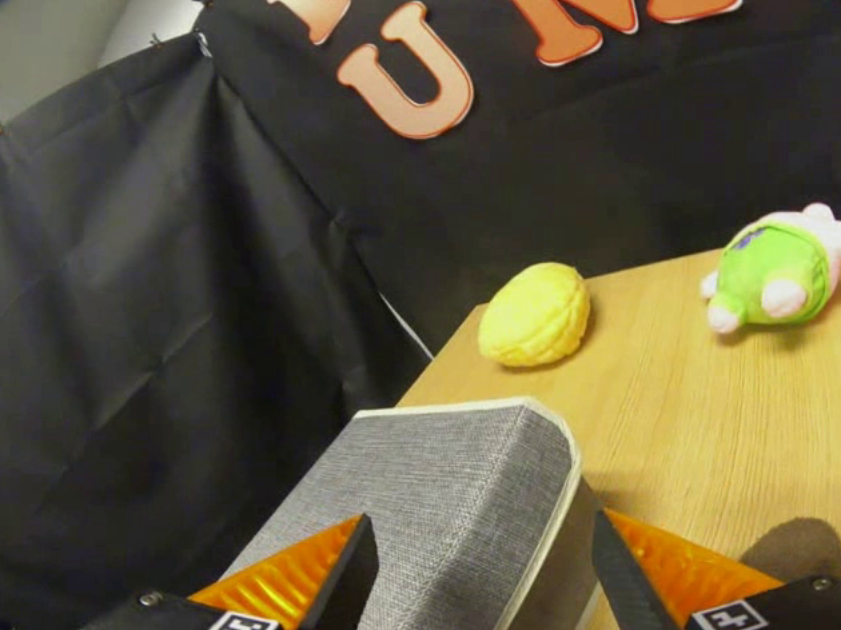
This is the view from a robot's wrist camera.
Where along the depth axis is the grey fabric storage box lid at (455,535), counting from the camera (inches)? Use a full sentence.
The estimated depth of the grey fabric storage box lid at (455,535) from the camera is 7.6 inches.
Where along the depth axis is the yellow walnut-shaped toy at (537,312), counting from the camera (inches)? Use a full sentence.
The estimated depth of the yellow walnut-shaped toy at (537,312) from the camera is 22.2 inches.
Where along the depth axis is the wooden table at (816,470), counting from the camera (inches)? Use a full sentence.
The estimated depth of the wooden table at (816,470) from the camera is 9.9 inches.
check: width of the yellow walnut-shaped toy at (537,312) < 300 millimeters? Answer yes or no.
yes
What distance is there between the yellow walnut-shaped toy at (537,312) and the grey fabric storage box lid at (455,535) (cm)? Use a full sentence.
The real-world distance between the yellow walnut-shaped toy at (537,312) and the grey fabric storage box lid at (455,535) is approximately 40.8 centimeters.
